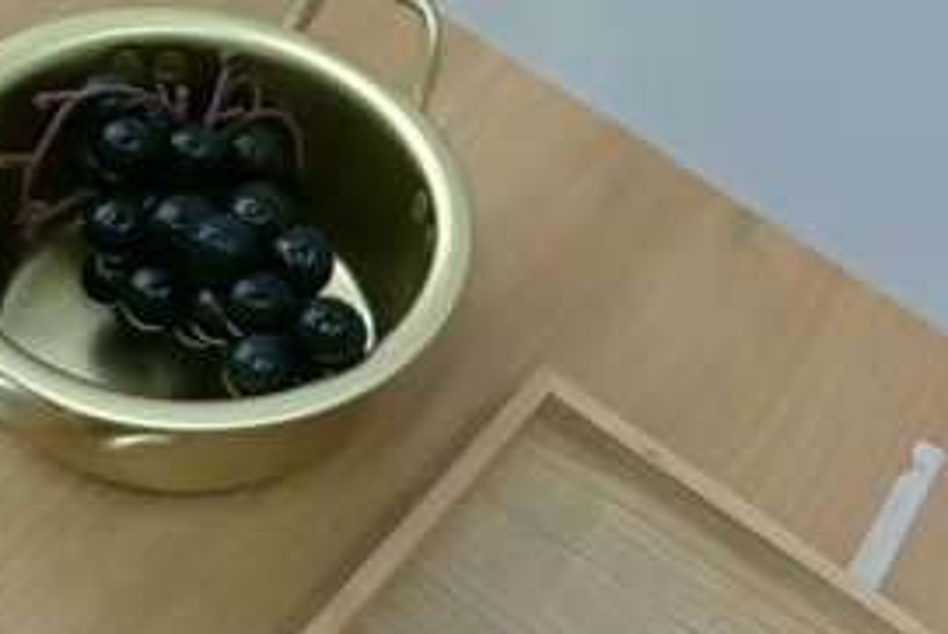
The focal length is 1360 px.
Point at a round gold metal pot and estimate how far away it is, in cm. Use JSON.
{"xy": [78, 397], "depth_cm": 33.9}
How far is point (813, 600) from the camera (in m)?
0.45
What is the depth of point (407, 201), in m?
0.45
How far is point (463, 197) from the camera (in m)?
0.43
